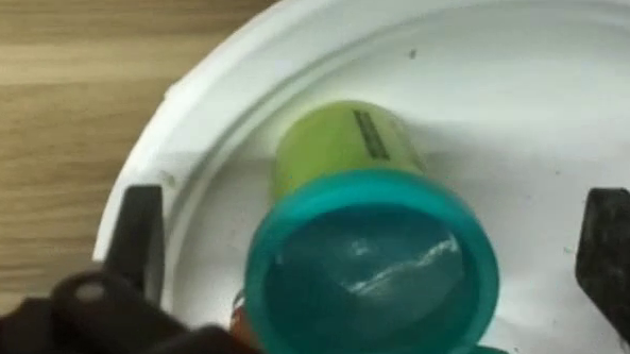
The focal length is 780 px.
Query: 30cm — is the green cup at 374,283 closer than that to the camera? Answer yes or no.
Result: Yes
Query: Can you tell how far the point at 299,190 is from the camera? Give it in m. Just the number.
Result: 0.16
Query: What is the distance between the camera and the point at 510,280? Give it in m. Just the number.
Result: 0.23
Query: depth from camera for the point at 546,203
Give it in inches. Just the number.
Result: 8
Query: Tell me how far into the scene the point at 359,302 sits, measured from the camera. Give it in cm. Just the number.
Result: 17
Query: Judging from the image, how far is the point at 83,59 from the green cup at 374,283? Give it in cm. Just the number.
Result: 9
